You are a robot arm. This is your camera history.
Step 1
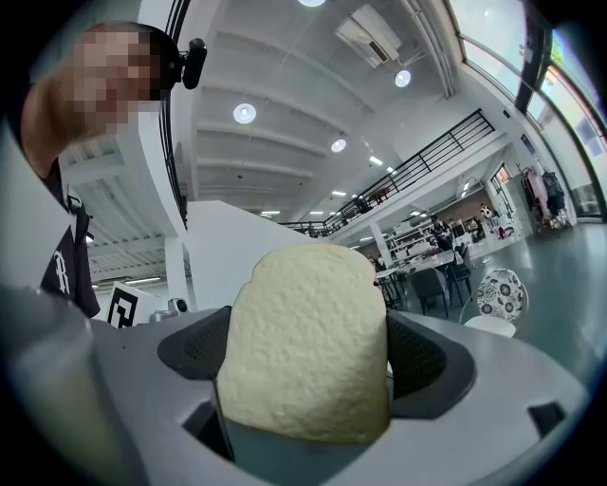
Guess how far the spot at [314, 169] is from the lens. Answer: 694 centimeters
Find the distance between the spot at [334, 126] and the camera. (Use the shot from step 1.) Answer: 454 centimeters
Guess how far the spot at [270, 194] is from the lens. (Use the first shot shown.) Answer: 755 centimeters
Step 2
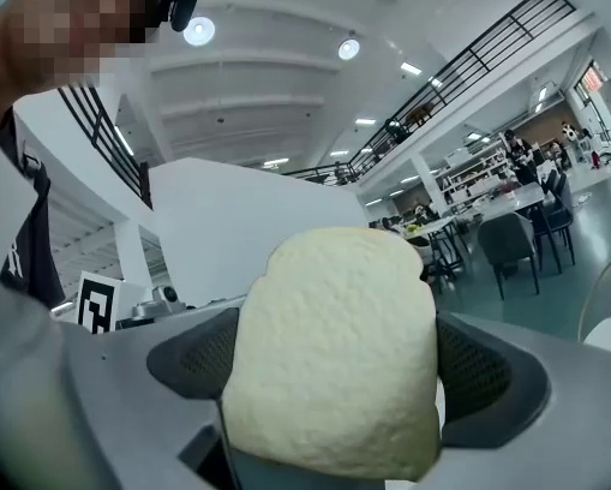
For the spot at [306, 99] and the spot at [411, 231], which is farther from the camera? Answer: the spot at [306, 99]
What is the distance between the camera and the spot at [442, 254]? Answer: 185 centimeters
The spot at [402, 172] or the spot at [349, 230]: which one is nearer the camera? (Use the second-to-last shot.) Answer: the spot at [402, 172]
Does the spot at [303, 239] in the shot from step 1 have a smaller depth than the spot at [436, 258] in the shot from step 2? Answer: no
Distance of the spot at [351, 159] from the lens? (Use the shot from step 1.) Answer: 577 centimeters
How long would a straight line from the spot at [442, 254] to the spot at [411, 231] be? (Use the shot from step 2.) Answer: 60 centimeters
